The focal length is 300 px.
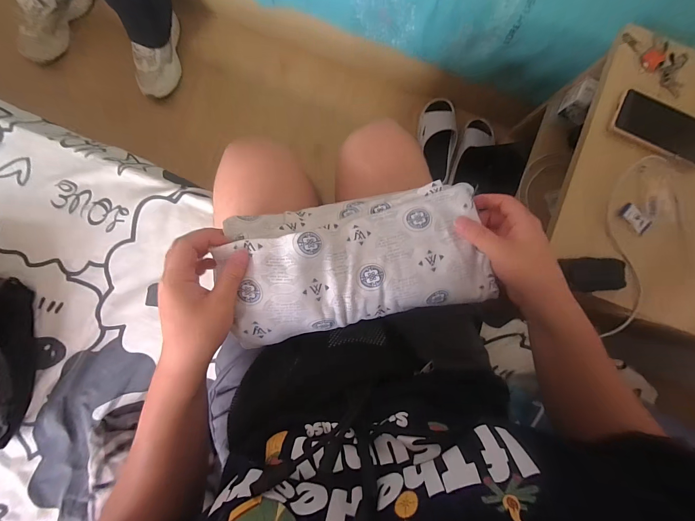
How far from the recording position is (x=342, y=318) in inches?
12.36

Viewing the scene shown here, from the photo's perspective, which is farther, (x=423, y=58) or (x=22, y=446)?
(x=423, y=58)

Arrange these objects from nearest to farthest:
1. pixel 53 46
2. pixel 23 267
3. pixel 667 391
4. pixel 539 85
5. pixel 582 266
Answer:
pixel 582 266, pixel 23 267, pixel 667 391, pixel 539 85, pixel 53 46

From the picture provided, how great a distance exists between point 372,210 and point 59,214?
59.5 centimetres

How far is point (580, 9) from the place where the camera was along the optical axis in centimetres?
62.6

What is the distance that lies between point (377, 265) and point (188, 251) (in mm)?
179

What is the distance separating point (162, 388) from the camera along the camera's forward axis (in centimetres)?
26.6

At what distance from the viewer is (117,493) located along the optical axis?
10.74 inches

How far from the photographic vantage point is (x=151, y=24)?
0.800 meters

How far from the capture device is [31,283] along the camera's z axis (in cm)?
54.3

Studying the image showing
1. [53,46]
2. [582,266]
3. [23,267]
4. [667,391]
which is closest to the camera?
[582,266]

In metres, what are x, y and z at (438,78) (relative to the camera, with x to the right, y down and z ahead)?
(0.259, -0.520, 0.857)

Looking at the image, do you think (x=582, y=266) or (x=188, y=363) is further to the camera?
(x=582, y=266)

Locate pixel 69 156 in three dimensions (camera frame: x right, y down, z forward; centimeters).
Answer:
(-50.6, -18.9, 54.5)

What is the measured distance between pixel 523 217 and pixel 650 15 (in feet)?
2.407

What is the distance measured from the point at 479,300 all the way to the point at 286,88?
0.945 m

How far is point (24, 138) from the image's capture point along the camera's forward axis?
0.548 m

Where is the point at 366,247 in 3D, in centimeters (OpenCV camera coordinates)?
(2.0, -1.3, 30.8)

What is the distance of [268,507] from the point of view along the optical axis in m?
0.197

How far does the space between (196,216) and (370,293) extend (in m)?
0.414

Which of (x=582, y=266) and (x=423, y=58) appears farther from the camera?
(x=423, y=58)

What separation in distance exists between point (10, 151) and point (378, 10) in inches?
31.97

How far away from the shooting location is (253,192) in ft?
1.266
